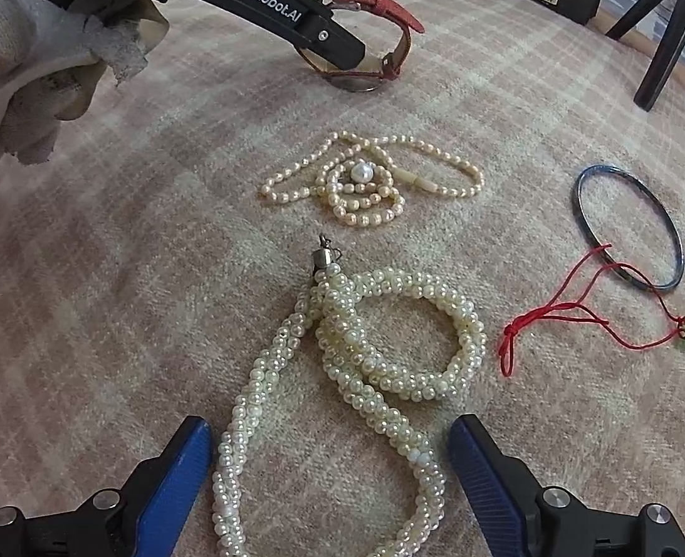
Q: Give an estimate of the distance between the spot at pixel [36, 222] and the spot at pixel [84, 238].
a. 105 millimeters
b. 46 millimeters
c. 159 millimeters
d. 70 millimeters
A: b
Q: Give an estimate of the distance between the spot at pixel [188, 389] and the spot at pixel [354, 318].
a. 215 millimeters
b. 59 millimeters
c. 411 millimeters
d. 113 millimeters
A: b
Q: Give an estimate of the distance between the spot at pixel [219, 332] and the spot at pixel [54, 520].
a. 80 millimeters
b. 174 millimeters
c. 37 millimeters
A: a
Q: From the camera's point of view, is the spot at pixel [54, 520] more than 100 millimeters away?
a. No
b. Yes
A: a
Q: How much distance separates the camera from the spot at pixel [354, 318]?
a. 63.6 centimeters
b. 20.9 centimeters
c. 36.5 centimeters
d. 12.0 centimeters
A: d
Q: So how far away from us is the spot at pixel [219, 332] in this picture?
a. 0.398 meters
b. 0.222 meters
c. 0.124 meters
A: c
